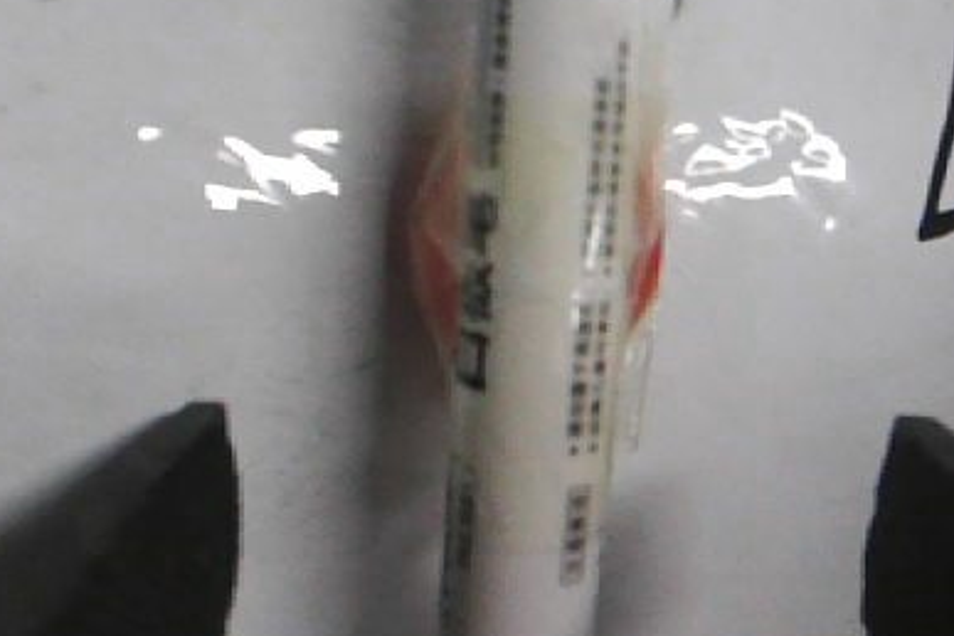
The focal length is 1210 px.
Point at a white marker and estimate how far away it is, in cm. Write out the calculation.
Location: (568, 107)
Edges: (466, 193), (638, 203)
Span in pixels = sqrt((638 - 466)^2 + (203 - 193)^2) = 172 px
Real span: about 1.7 cm
Depth = focal length * real span / span in pixels = 1210 * 1.7 / 172 = 12.0 cm
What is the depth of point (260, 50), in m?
0.122
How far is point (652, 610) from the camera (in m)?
0.156
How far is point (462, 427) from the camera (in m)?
0.119
